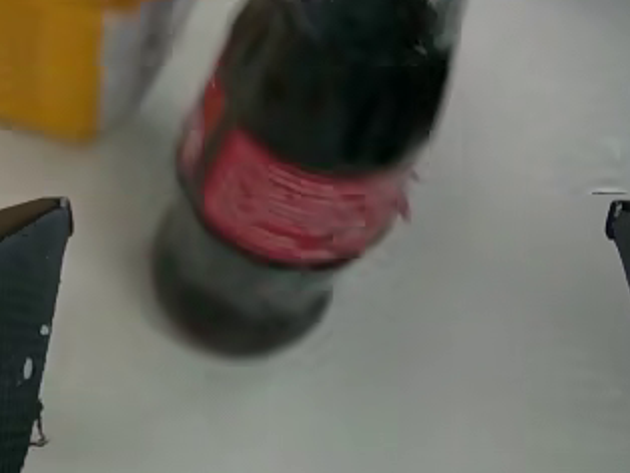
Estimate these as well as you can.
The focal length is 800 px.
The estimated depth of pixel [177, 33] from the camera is 27.1 cm.
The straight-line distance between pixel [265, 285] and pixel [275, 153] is 5.2 cm.
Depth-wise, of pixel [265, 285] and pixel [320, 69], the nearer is pixel [320, 69].
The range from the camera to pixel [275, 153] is 15.0 cm.
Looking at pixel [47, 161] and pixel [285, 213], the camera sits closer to pixel [285, 213].
